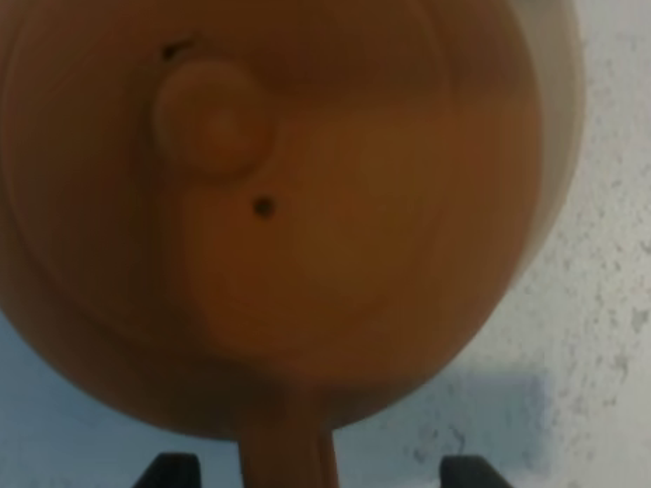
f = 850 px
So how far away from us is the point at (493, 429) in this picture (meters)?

Seen from the camera, the point at (493, 429) lies at a depth of 0.162 m.

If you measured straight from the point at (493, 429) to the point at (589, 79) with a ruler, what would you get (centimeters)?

The direct distance between the point at (493, 429) and the point at (589, 79) works out to 6.6 cm.

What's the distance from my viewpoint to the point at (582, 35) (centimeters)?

The point at (582, 35) appears at a camera distance of 15.0 cm.

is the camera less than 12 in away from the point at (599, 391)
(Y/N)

Y

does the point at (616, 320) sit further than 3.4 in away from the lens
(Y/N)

Y

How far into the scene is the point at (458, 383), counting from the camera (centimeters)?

Along the camera's viewing axis, the point at (458, 383) is 16.1 cm out.

